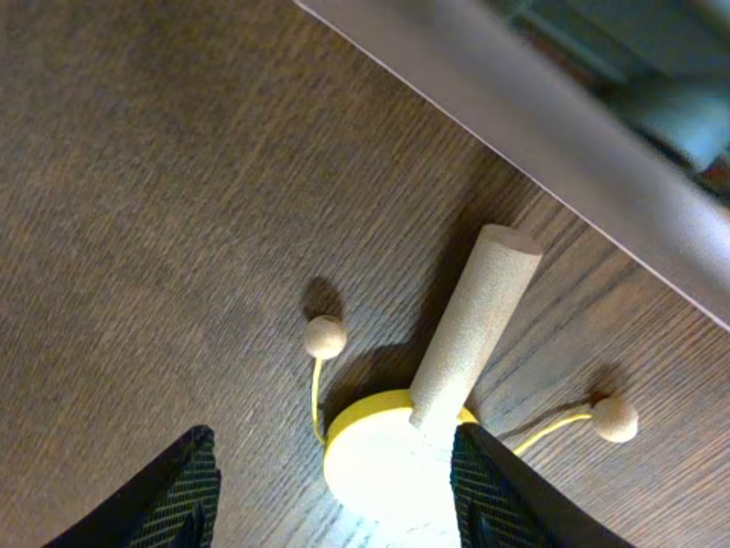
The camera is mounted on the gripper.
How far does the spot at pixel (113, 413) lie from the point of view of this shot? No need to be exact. 0.15 m or so.
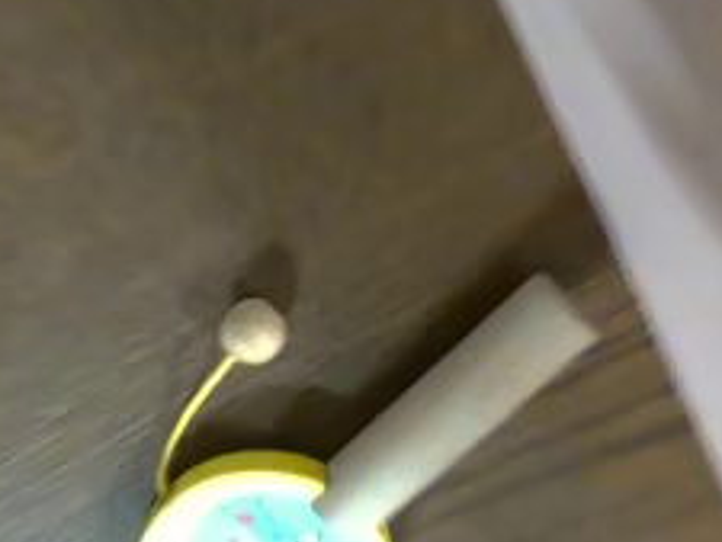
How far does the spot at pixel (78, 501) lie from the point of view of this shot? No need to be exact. 0.20 m or so.
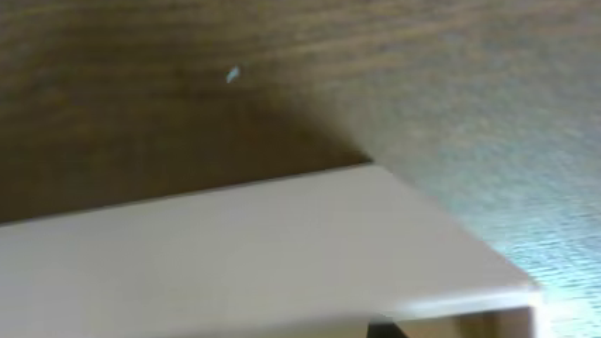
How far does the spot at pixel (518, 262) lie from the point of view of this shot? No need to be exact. 0.18 m or so.
